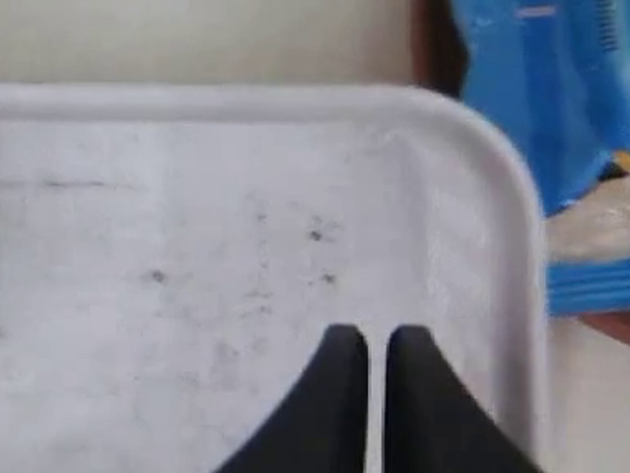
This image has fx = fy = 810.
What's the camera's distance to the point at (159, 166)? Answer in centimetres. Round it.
Approx. 19 cm.

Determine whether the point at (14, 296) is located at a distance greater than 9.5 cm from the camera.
Yep.

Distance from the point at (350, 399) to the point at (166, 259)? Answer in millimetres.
Approx. 109 mm.

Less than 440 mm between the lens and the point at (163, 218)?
Yep.

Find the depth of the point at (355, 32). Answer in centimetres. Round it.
Approx. 18 cm.

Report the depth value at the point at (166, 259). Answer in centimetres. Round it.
Approx. 20 cm.

